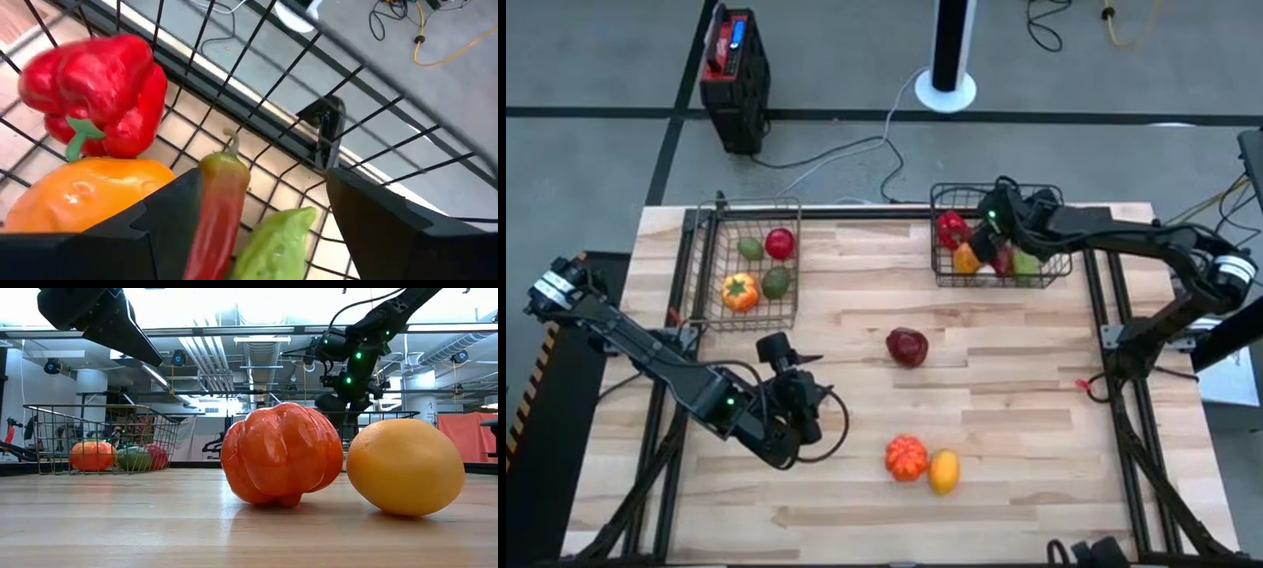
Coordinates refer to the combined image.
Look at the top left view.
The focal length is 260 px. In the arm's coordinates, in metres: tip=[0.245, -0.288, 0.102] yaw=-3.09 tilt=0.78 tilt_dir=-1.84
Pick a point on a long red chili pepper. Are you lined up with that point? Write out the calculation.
Long red chili pepper: pixel (220, 214)
Spot straight below the gripper: (231, 202)
Offset right in the image ≈ -0.007 m
Offset up in the image ≈ -0.009 m
Image right, in the arm's axes = (cos(yaw), sin(yaw)) = (cos(-3.09), sin(-3.09)) = (-0.999, -0.052)
Image up, in the arm's axes = (-sin(yaw), cos(yaw)) = (0.052, -0.999)
Move = offset right * image right + offset up * image up = -0.007 * (-0.999, -0.052) + (-0.009) * (0.052, -0.999) = (0.007, 0.009) m
Goal = tip + move = (0.245, -0.288) + (0.007, 0.009) = (0.252, -0.279) m
Distance to move = sqrt(0.007^2 + 0.009^2) = 0.011 m
Lined up (within 0.02 m)? 0.011 < 0.02, so yes
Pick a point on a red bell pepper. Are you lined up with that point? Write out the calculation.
Red bell pepper: pixel (97, 82)
Spot straight below the gripper: (231, 202)
Offset right in the image ≈ -0.084 m
Offset up in the image ≈ 0.051 m
Image right, in the arm's axes = (cos(yaw), sin(yaw)) = (cos(-3.09), sin(-3.09)) = (-0.999, -0.052)
Image up, in the arm's axes = (-sin(yaw), cos(yaw)) = (0.052, -0.999)
Move = offset right * image right + offset up * image up = -0.084 * (-0.999, -0.052) + 0.051 * (0.052, -0.999) = (0.087, -0.047) m
Goal = tip + move = (0.245, -0.288) + (0.087, -0.047) = (0.332, -0.335) m
Distance to move = sqrt(0.087^2 + (-0.047)^2) = 0.099 m
Lined up (within 0.02 m)? 0.099 >= 0.02, so no
